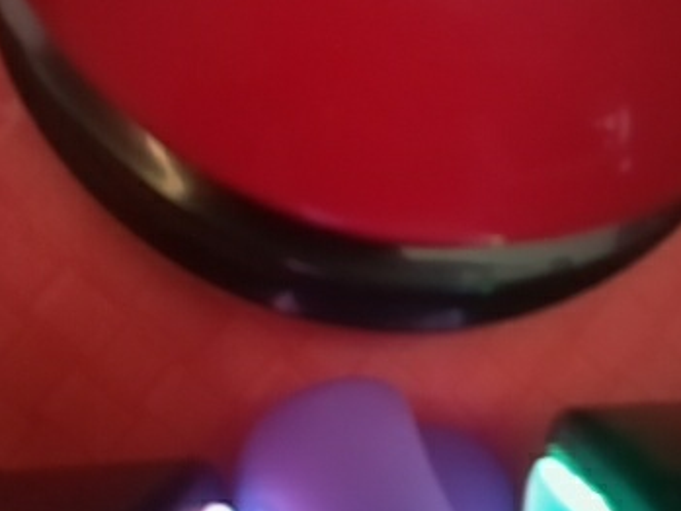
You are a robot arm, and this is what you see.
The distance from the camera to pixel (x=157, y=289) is 0.071 m.
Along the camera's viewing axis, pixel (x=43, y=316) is 0.070 m out.
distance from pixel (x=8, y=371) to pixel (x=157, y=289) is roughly 0.018 m
